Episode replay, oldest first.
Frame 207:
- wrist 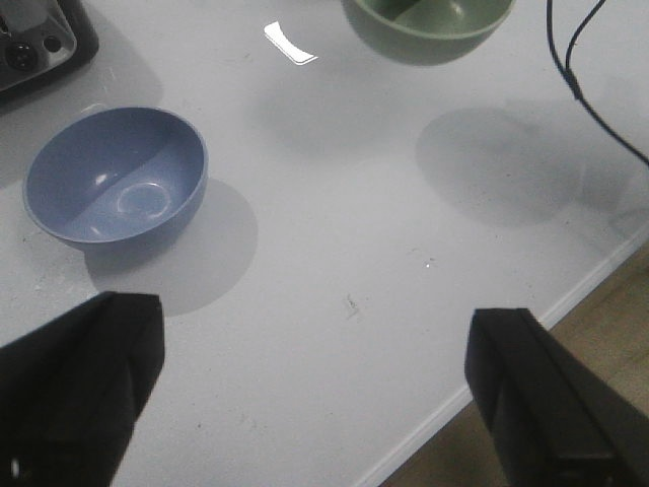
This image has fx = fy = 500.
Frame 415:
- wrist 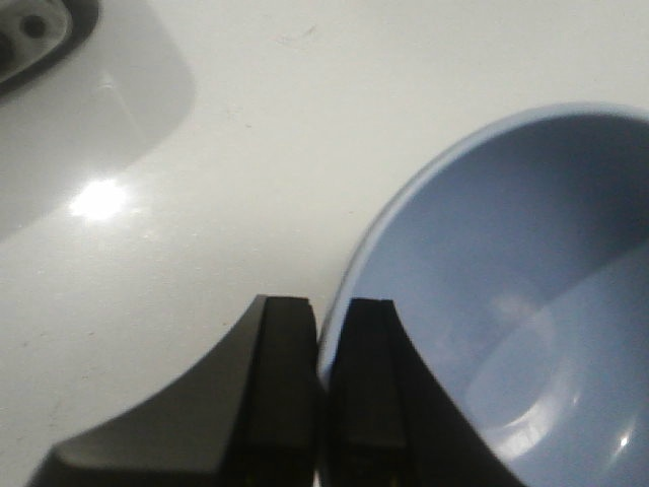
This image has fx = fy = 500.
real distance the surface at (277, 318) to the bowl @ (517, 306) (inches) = 3.6
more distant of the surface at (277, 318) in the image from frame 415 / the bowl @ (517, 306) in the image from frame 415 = bowl @ (517, 306) in the image from frame 415
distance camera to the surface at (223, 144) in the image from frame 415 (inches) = 13.8
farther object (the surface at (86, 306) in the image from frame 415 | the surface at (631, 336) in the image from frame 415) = surface at (86, 306) in the image from frame 415
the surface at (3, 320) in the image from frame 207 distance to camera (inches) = 14.4
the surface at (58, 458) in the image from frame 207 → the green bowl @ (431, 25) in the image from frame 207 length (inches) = 15.4
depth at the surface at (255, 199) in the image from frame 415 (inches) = 13.4
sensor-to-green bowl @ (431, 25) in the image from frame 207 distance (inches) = 15.4
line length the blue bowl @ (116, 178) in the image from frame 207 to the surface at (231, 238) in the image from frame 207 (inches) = 4.7
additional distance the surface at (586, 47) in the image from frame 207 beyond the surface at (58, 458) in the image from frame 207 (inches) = 18.7
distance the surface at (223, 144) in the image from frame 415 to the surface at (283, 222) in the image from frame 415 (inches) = 2.8
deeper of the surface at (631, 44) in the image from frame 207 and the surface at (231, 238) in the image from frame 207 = surface at (631, 44) in the image from frame 207
